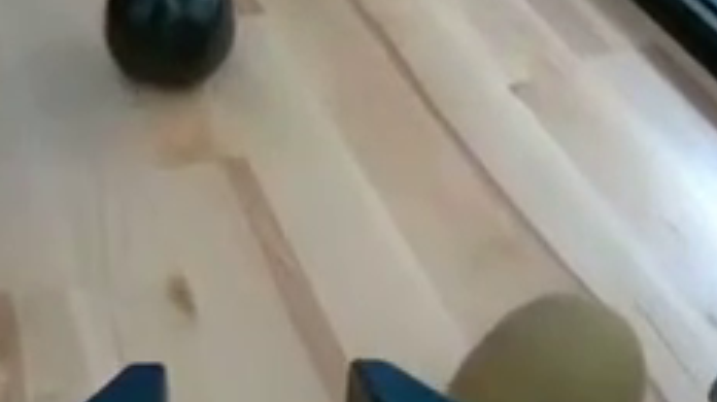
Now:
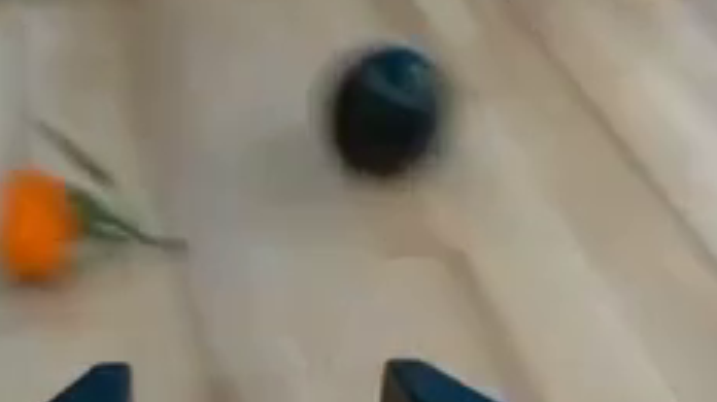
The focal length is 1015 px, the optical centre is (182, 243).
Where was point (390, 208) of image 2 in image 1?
[173, 118]
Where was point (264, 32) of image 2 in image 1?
out of view
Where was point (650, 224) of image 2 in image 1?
[422, 132]
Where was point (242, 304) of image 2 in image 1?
[21, 219]
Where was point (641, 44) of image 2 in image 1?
out of view
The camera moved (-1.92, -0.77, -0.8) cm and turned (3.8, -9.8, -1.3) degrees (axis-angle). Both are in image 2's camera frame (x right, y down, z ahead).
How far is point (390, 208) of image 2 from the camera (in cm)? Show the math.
Same point in image 1: (173, 118)
Lens distortion: small
Corrected for the turn = (173, 118) rotated by (-3.8, 9.8, 1.3) degrees = (350, 187)
Shift in x = 350 − 390 = -40 px
Pixels from centre = 350 − 182 = 168 px
Depth = (focal length × move right − pixels from centre × move ahead) / shift = (1015 × (-1.92) − 168 × (-0.8)) / (-40) = (-1948.8 − (-134.4)) / (-40) = -1814.4 / (-40) = 45.4 cm
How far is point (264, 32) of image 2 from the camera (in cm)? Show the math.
Same point in image 1: out of view, so can't triangulate
Estimated depth ≈ 56.4 cm
